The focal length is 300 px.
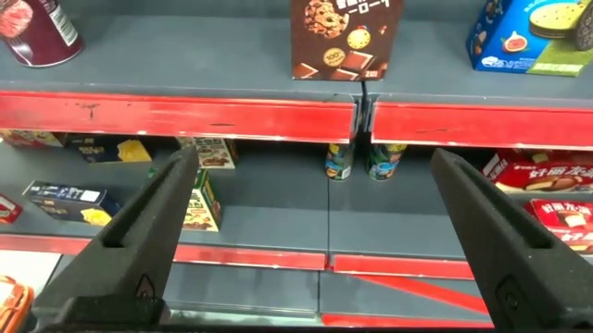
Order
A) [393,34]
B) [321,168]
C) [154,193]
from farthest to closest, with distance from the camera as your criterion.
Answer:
1. [321,168]
2. [393,34]
3. [154,193]

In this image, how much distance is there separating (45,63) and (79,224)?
0.454 m

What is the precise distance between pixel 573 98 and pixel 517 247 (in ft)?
0.986

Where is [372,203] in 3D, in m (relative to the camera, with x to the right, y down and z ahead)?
(0.157, 0.078, 0.612)

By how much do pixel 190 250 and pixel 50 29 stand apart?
413 millimetres

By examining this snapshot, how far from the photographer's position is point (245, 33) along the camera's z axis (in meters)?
0.346

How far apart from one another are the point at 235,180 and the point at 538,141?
52.0 cm

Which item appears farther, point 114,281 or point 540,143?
point 540,143

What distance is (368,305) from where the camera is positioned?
770 mm

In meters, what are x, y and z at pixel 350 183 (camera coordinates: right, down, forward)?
(0.117, 0.039, 0.642)

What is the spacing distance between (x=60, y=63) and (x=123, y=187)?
0.433 m

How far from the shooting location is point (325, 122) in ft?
1.033

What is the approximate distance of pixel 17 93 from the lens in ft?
1.011

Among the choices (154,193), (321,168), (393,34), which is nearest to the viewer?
(154,193)

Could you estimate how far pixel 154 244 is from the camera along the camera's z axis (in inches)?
3.15

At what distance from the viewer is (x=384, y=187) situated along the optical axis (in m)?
0.636

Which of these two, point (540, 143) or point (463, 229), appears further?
point (540, 143)

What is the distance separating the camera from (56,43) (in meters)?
0.309

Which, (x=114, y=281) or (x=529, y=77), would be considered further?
(x=529, y=77)

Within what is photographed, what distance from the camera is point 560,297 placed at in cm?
6.3

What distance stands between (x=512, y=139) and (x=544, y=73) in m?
0.071

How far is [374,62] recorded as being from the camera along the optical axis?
0.968ft

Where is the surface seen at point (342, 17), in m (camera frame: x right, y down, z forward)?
(0.041, -0.130, 0.264)
